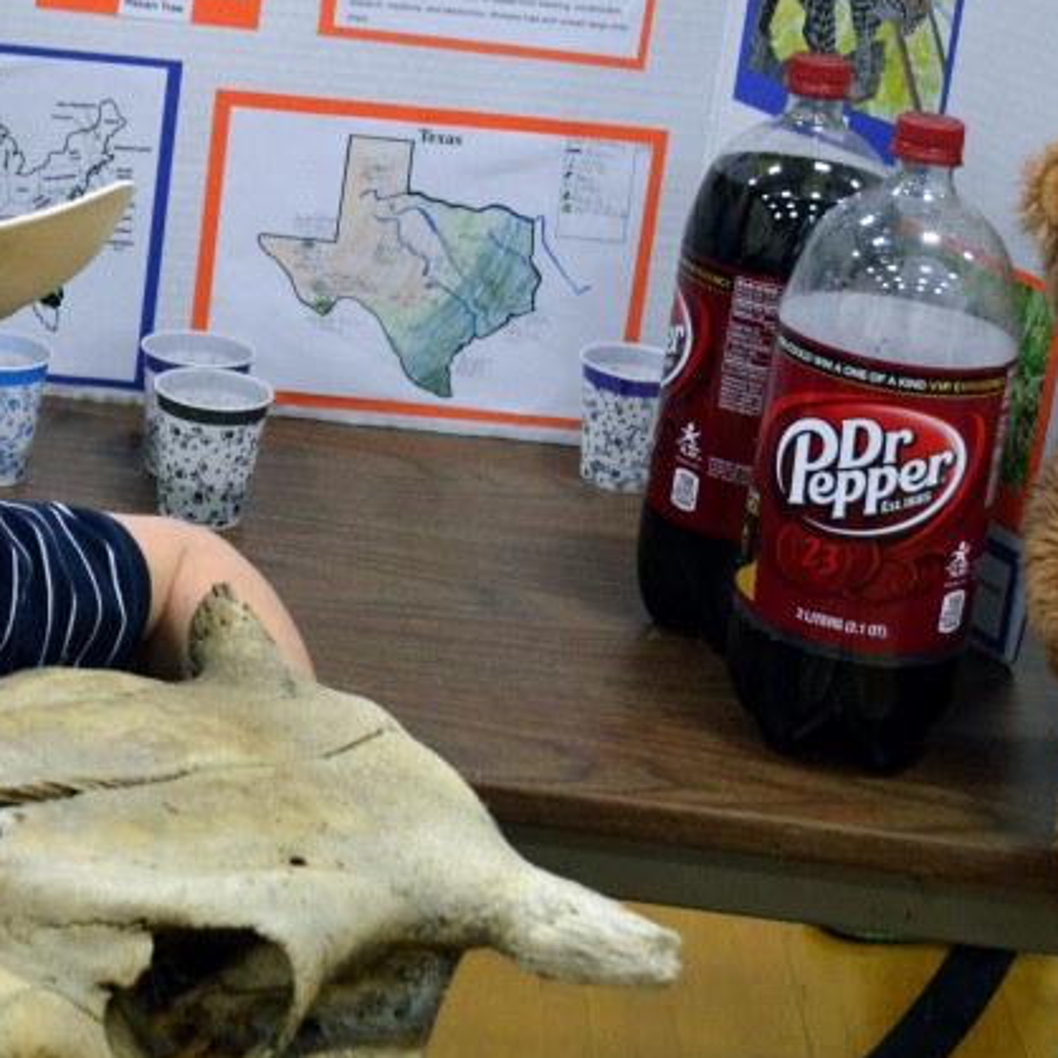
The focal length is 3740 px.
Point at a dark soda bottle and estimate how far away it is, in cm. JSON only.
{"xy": [877, 464], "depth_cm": 175.5}
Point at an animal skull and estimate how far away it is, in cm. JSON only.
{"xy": [110, 914], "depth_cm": 142.2}
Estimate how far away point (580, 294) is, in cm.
216.5
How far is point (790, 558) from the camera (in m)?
1.789
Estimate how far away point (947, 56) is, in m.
1.987
